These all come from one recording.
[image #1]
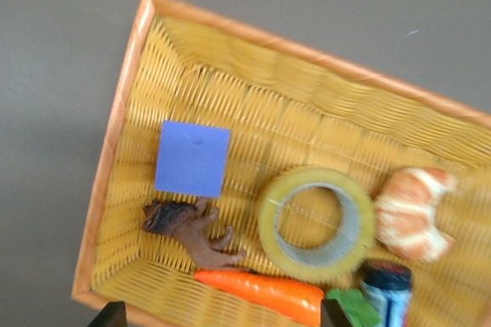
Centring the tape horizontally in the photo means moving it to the left.
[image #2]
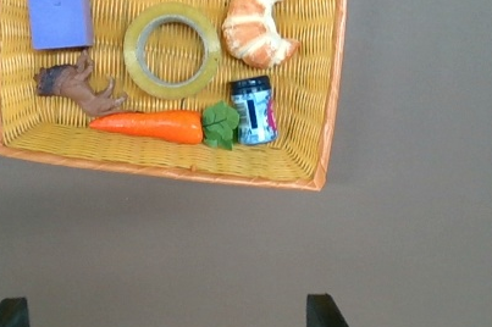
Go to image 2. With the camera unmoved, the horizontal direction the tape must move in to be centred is right.
